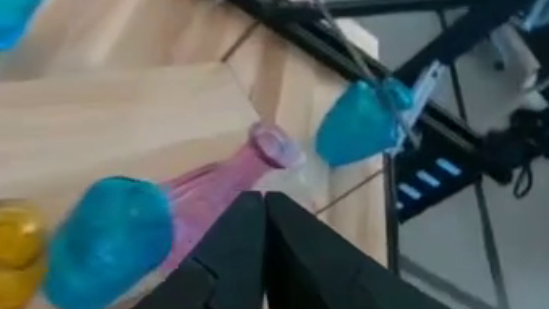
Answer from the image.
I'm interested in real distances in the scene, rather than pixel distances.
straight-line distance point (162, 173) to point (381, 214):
347 millimeters
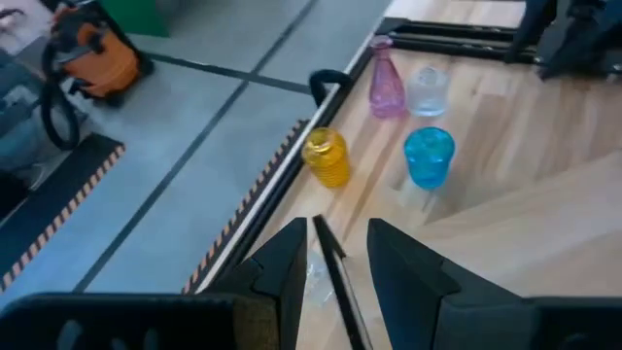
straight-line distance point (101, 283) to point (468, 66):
1902 millimeters
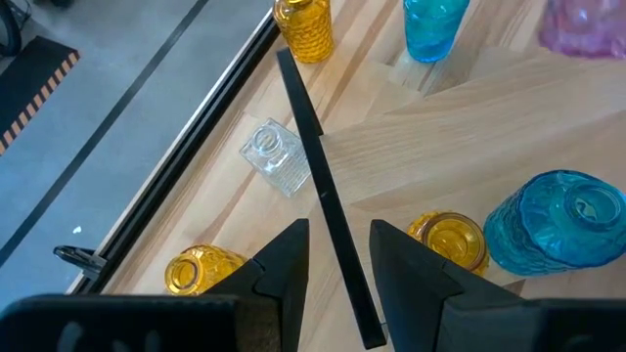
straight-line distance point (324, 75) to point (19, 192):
1960 millimeters
